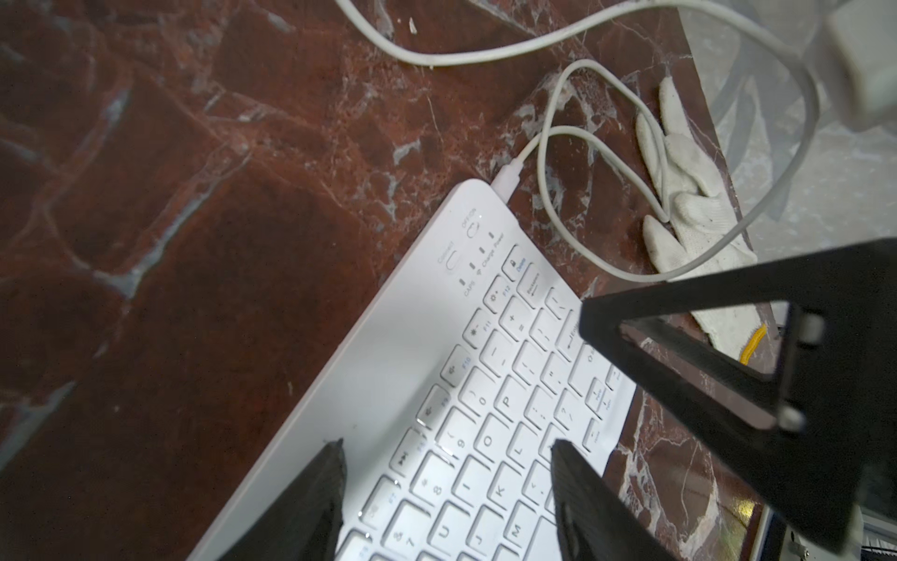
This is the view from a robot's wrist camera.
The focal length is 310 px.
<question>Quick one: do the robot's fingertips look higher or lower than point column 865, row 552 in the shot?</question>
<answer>higher</answer>
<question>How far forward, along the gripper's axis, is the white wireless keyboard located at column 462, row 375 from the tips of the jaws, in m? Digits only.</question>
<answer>0.034</answer>
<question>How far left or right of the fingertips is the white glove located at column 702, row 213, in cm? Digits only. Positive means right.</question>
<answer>18.0</answer>
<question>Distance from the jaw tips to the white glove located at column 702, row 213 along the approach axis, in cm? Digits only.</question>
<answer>15.4</answer>
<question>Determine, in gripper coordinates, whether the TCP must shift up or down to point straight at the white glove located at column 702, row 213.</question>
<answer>up</answer>
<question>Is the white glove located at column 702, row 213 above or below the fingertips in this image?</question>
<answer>above</answer>
